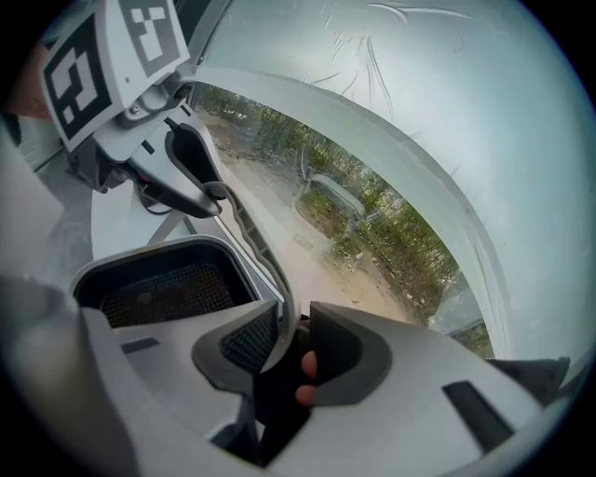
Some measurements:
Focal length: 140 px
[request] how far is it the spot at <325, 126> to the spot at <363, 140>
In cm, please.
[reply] My estimate is 5 cm.
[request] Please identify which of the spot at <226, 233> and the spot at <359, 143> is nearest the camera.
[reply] Going with the spot at <359, 143>.
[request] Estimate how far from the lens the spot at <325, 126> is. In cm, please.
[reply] 14 cm, roughly.
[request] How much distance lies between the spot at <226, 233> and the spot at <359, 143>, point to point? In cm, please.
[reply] I'd say 39 cm.
